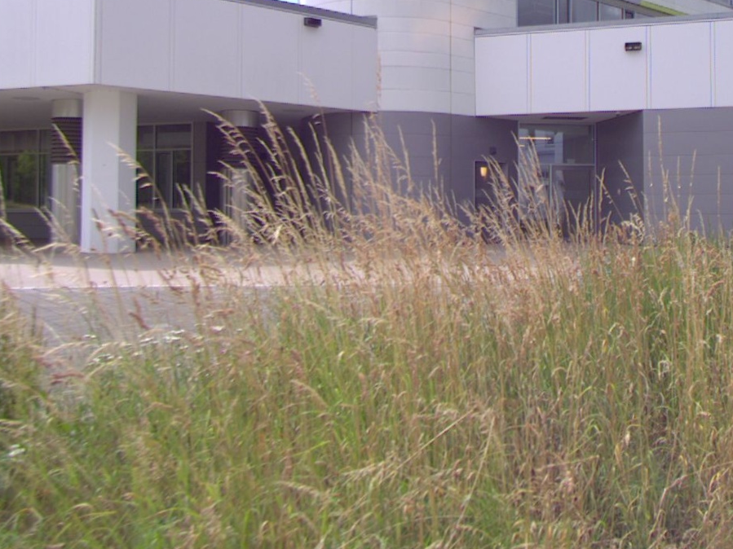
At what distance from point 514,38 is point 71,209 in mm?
12266

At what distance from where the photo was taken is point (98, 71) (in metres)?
17.4

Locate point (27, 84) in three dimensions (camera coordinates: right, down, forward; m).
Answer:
(-7.25, -3.99, 18.10)

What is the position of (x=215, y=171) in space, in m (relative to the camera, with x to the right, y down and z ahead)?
(-4.56, -3.10, 25.46)

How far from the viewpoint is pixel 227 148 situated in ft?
72.2

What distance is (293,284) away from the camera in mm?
10865

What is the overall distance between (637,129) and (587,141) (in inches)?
170

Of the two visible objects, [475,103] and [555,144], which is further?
[555,144]

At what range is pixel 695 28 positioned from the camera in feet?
65.4

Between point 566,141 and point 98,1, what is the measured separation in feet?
53.8

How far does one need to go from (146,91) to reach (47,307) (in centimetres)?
1069

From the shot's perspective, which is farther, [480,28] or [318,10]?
[480,28]

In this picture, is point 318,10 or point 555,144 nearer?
point 318,10

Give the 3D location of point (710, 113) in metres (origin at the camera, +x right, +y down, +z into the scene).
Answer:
(8.98, -3.99, 19.98)

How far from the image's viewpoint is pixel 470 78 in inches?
881

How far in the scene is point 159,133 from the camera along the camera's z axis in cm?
2683

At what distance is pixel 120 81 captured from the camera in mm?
17695

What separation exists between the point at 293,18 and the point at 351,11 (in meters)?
2.30

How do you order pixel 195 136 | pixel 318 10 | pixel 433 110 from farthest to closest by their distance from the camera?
1. pixel 195 136
2. pixel 433 110
3. pixel 318 10

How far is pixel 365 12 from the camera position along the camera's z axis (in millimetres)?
21488

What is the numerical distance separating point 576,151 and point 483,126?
5357mm

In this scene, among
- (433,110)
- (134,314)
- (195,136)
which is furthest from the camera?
(195,136)

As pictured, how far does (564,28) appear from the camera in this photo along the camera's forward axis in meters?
21.4
